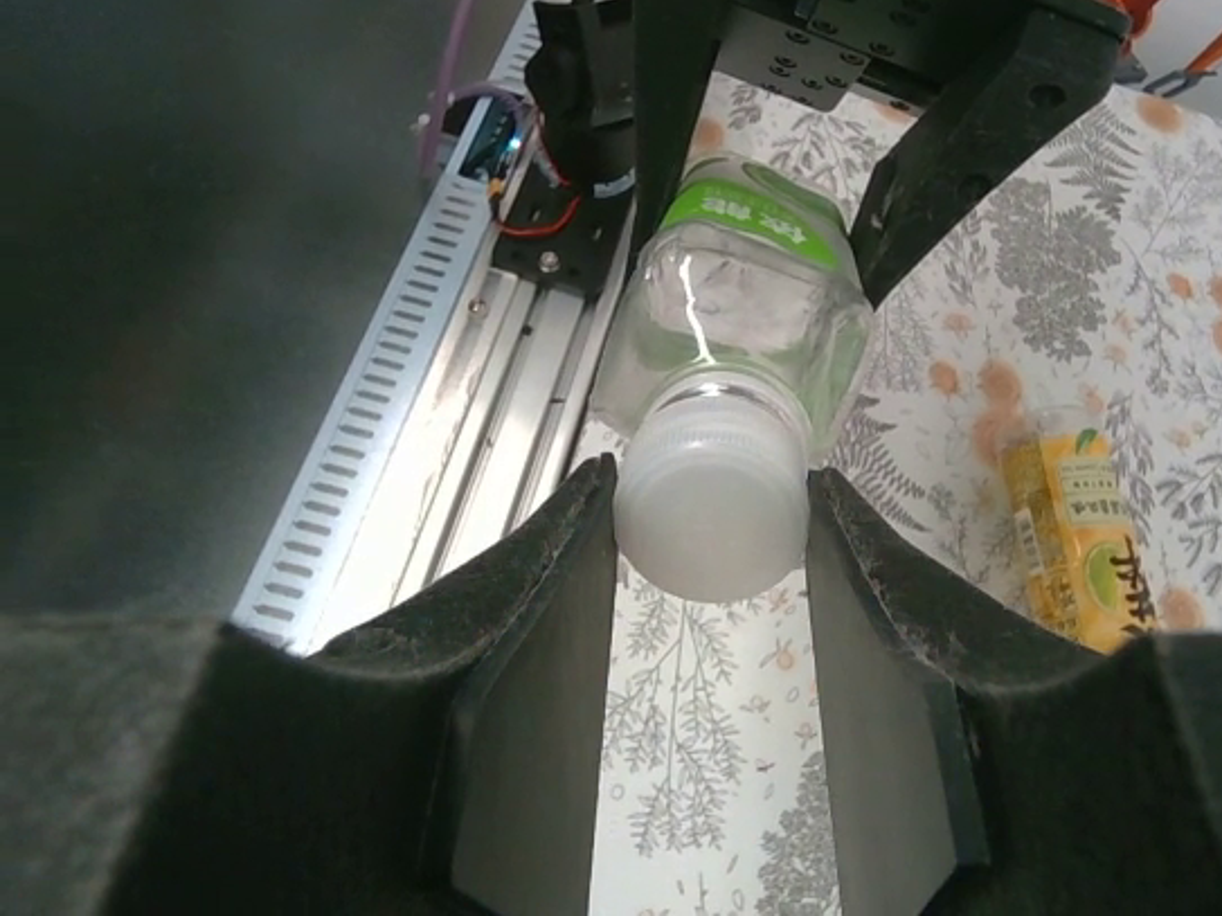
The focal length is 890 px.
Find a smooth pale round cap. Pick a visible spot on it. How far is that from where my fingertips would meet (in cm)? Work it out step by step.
Where the fingertips would meet: pixel (714, 486), depth ≈ 14.9 cm
Smooth pale round cap: pixel (712, 500), depth ≈ 14.0 cm
Ahead = object depth − fingertip depth = 14.0 − 14.9 = -0.9 cm
Right of the fingertips ≈ 0.0 cm
Down from the fingertips ≈ 0.1 cm
Distance = √(ahead² + right² + down²) = √((-0.9)² + 0.0² + 0.1²) = 0.9 cm
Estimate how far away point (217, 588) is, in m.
0.429
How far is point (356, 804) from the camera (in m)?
0.050
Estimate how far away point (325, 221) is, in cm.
53.3
